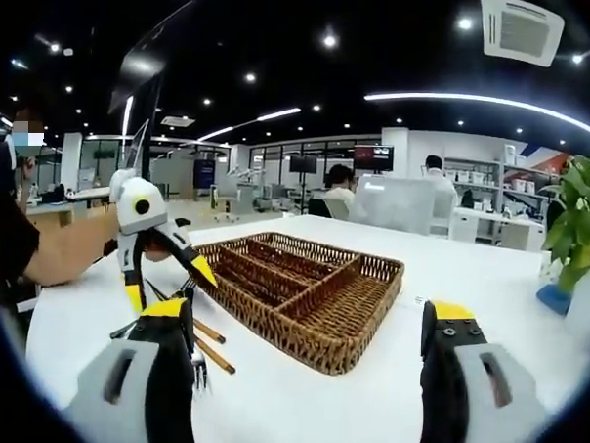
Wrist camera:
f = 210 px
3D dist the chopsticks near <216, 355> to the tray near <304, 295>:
0.136 m
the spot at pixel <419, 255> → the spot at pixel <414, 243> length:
0.137 m
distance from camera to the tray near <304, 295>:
0.256 m
